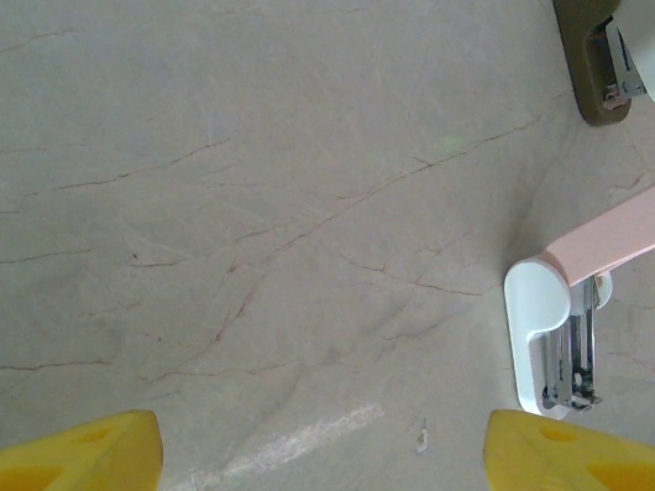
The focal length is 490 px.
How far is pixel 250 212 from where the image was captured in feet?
0.435

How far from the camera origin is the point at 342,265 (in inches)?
5.80

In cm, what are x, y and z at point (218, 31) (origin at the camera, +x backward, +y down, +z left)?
(-12.8, -5.7, 2.9)

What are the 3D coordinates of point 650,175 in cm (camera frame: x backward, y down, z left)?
(-23.2, -3.4, -15.4)

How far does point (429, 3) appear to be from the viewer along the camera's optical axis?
164 millimetres

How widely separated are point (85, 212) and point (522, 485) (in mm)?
105

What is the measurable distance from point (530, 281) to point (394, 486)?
0.083 meters

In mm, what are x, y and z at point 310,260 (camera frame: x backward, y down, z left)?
(-142, 4, 5)

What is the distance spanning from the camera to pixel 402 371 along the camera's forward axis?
159 mm

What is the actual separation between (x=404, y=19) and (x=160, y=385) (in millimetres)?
134

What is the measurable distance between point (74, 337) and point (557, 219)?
178 mm

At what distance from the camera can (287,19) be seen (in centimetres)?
13.8

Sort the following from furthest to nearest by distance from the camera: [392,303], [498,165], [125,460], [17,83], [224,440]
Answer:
1. [498,165]
2. [392,303]
3. [224,440]
4. [17,83]
5. [125,460]

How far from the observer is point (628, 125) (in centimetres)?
22.3

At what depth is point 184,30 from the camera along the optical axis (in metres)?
0.124

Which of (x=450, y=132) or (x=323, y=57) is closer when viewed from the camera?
(x=323, y=57)

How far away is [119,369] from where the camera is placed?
116 millimetres

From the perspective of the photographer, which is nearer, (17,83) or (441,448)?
(17,83)

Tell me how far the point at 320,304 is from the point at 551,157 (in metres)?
0.118

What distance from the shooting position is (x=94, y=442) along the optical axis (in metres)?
0.075

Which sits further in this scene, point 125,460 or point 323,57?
point 323,57

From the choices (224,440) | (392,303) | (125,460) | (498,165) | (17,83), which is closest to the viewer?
(125,460)

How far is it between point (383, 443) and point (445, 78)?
124 millimetres
